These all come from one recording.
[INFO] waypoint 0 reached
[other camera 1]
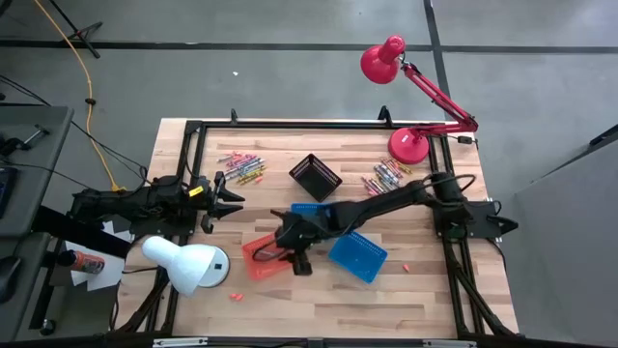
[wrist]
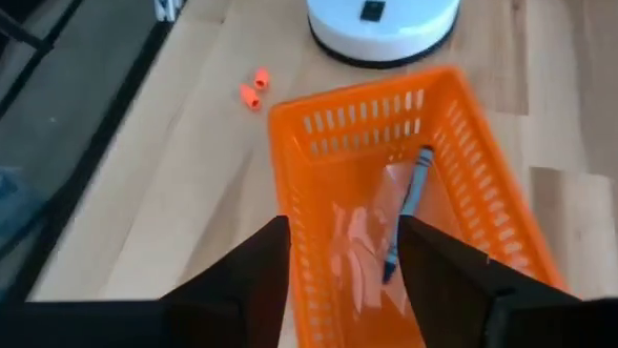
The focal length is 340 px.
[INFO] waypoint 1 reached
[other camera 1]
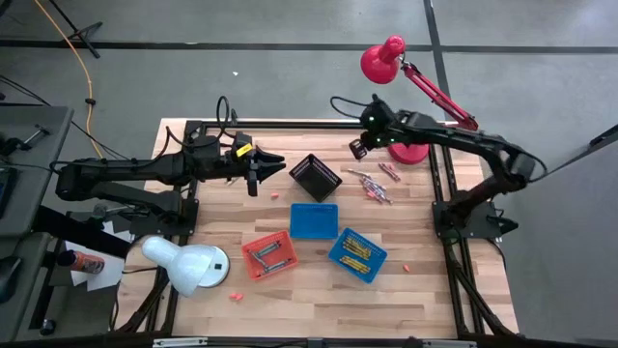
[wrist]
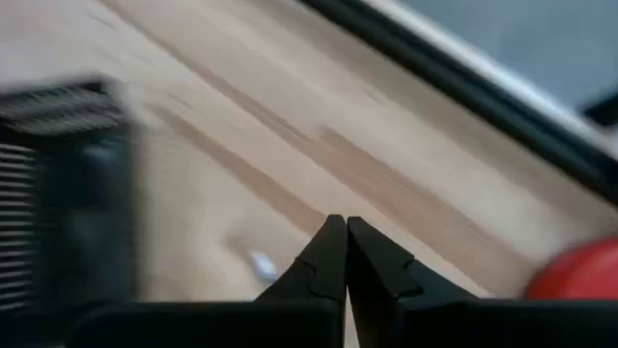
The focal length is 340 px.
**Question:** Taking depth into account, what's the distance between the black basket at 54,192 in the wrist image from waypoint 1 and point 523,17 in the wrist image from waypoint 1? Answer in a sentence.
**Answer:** Point 523,17 in the wrist image from waypoint 1 lies at a distance from the black basket at 54,192 in the wrist image from waypoint 1 of about 39.2 in.

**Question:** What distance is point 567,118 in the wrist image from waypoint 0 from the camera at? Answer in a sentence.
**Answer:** The range from the camera to point 567,118 in the wrist image from waypoint 0 is 8.8 in.

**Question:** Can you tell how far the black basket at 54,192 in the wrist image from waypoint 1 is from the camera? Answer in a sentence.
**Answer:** From where the picture was taken, the black basket at 54,192 in the wrist image from waypoint 1 is about 10.2 in away.

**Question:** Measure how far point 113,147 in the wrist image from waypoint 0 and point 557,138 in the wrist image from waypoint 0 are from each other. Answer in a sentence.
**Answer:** Going straight from point 113,147 in the wrist image from waypoint 0 to point 557,138 in the wrist image from waypoint 0 covers 12.9 in.

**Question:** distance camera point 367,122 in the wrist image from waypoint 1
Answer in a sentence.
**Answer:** Seen from the camera, point 367,122 in the wrist image from waypoint 1 lies at a depth of 10.0 in.

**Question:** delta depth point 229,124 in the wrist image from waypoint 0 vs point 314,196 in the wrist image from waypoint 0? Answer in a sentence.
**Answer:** How much farther point 229,124 in the wrist image from waypoint 0 is than point 314,196 in the wrist image from waypoint 0 from the camera: 1.6 in.

